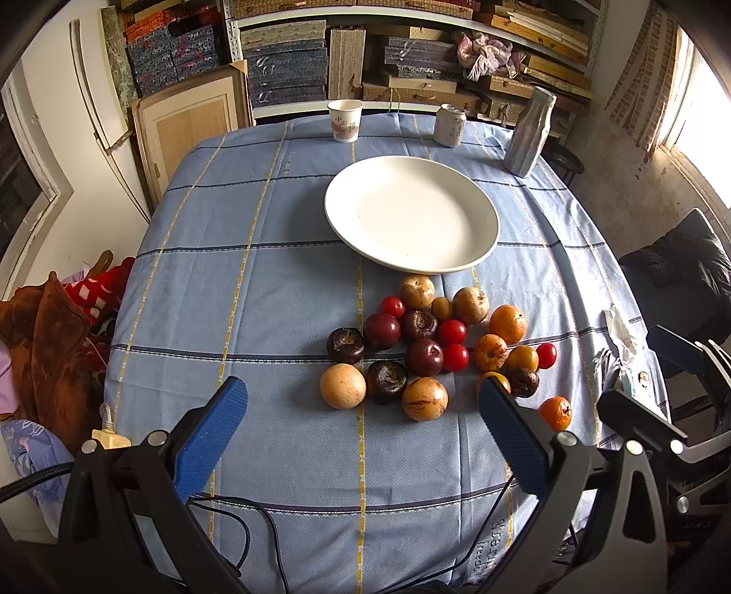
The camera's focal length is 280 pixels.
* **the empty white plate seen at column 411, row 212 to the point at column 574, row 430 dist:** 38 cm
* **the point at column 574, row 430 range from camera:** 25 cm
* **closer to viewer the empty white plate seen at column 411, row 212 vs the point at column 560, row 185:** the empty white plate seen at column 411, row 212
